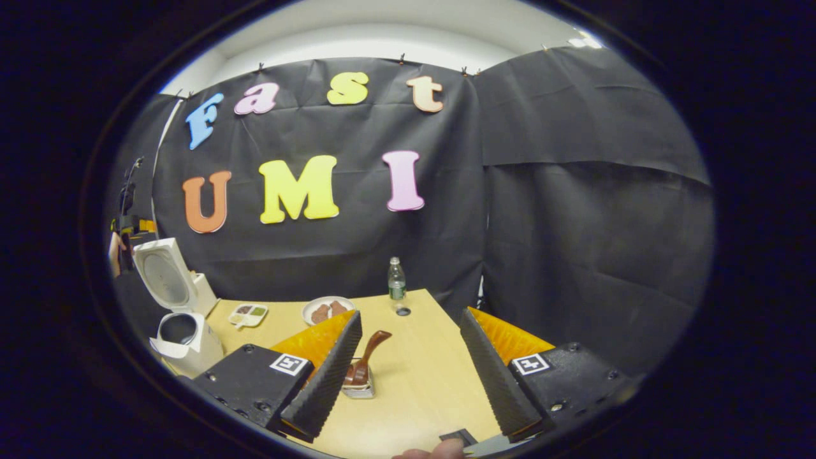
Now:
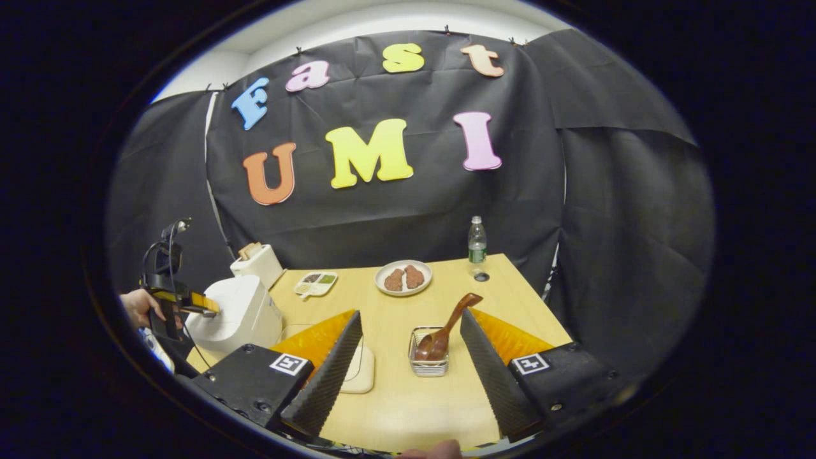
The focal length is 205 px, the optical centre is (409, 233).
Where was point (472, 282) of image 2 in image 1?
[394, 316]
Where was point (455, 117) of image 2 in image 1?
[384, 156]
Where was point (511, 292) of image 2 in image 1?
[432, 324]
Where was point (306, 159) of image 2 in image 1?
[239, 189]
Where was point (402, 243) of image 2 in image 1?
[326, 281]
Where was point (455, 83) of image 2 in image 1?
[391, 119]
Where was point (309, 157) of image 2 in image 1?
[242, 188]
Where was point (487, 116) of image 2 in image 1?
[415, 155]
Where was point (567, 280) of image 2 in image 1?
[495, 308]
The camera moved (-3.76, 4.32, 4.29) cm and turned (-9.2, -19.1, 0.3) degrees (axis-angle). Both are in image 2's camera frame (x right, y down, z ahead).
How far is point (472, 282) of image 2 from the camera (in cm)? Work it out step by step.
In image 1: (394, 316)
Lens distortion: too large to triangulate
Depth ≈ 63.2 cm
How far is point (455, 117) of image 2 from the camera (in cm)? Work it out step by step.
In image 1: (384, 156)
Lens distortion: too large to triangulate
Depth ≈ 75.5 cm
